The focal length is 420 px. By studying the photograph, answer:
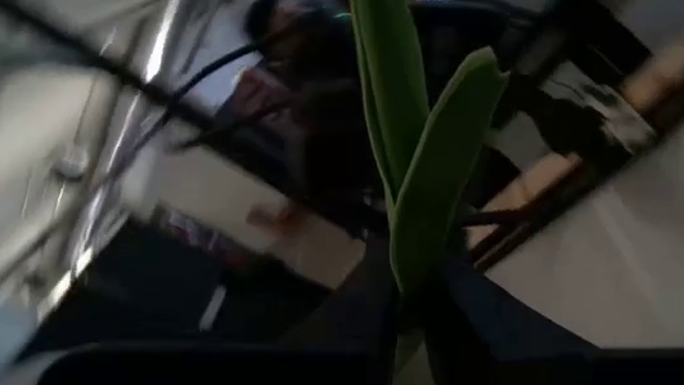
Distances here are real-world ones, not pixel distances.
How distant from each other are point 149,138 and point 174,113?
200.80 inches

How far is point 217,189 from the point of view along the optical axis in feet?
18.516

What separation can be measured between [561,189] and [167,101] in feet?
2.391

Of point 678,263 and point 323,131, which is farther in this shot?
point 678,263

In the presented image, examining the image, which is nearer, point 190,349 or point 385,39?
point 190,349

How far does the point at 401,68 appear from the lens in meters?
0.089

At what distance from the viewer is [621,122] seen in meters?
0.683

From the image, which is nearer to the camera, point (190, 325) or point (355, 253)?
point (190, 325)

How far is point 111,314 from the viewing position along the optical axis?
2157mm

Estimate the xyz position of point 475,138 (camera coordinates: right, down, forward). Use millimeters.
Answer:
(27, -11, 82)

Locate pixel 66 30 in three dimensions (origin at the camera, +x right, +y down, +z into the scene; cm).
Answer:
(-43.1, -25.4, 67.8)

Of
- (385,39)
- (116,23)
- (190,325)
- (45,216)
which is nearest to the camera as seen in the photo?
(385,39)

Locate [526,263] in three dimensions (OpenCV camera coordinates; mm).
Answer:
(358, 137, 791)

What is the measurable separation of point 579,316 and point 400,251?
0.674m

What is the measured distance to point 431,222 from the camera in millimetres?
86

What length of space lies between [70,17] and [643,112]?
12.761 feet

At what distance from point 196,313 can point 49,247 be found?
2.783m

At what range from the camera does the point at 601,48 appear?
96.6 cm

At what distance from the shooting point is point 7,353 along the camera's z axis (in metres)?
2.176

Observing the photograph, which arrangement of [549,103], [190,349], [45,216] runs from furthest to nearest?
[45,216], [549,103], [190,349]

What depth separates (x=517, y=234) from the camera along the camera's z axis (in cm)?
83.4

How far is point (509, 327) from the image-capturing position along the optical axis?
0.203 ft

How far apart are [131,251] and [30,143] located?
6.721ft
